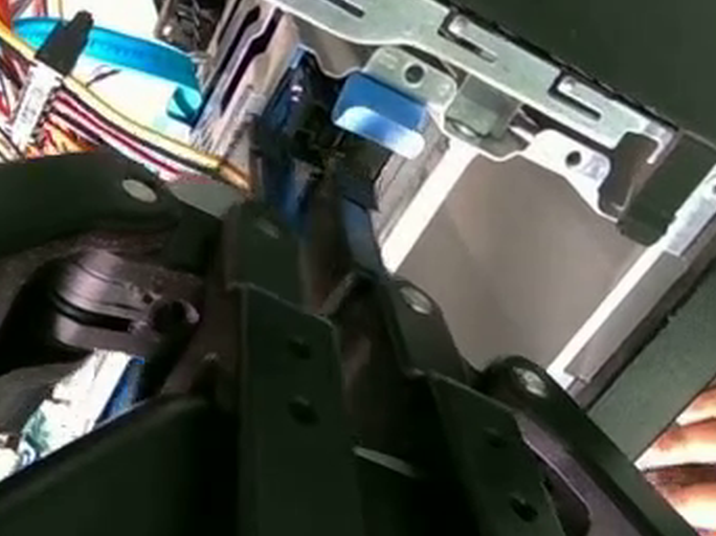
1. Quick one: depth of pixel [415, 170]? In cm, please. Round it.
~17cm
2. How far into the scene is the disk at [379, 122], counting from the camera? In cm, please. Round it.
~15cm
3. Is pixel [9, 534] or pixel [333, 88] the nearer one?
Pixel [9, 534]
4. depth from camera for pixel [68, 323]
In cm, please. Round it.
~10cm
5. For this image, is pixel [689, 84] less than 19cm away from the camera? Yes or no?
Yes
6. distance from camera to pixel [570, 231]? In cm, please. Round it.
~21cm
